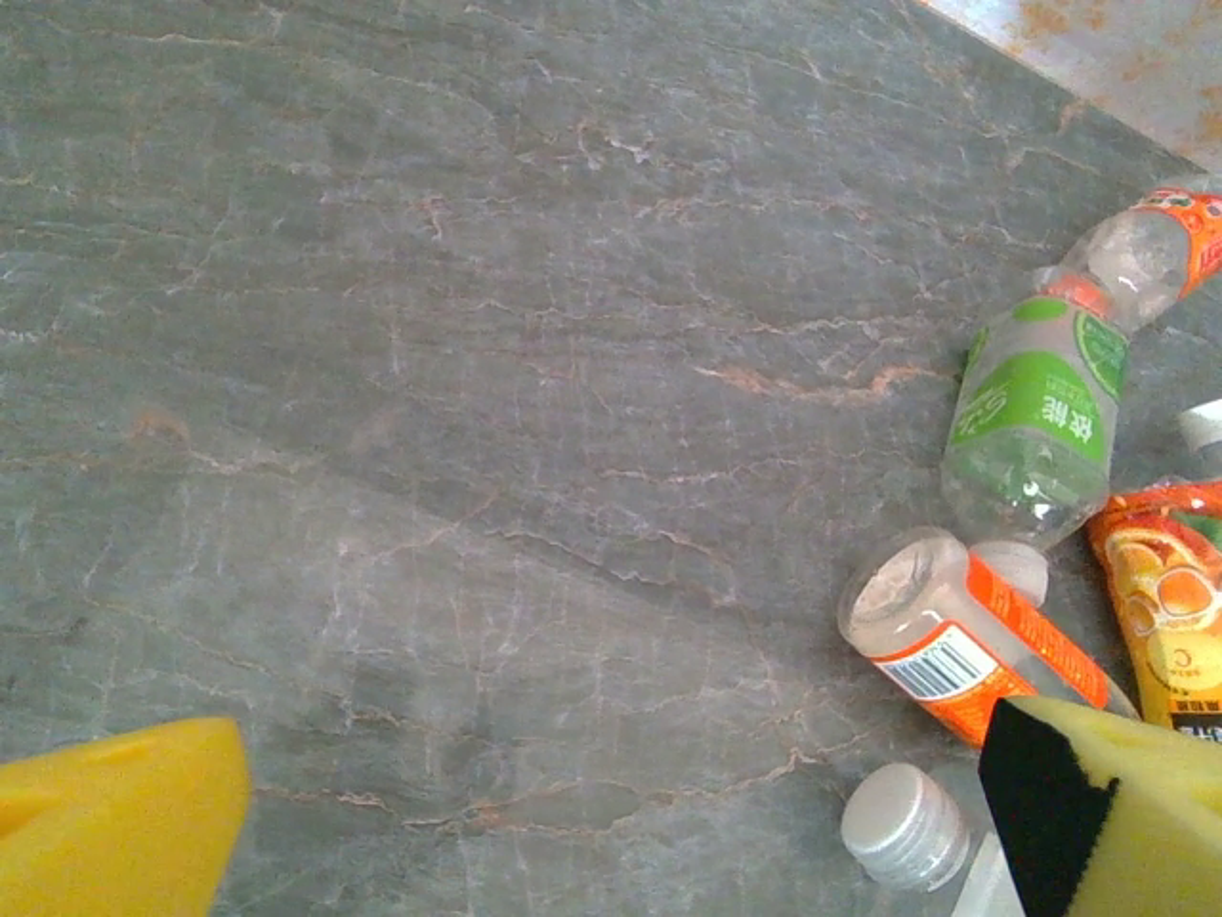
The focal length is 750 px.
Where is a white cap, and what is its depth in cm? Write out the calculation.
Location: (902, 828)
Opposite edges: (865, 872), (946, 791)
Apparent size = sqrt((946 - 865)^2 + (872 - 791)^2) = 115 px
Physical size: about 4.1 cm
Depth = focal length * physical size / apparent size = 750 * 4.1 / 115 = 26.7 cm
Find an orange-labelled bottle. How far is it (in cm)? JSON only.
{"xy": [965, 640], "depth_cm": 26.6}
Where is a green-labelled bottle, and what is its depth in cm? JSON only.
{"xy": [1032, 402], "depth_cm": 32.0}
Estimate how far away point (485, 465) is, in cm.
29.8
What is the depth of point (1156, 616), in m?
0.327
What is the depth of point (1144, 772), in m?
0.068
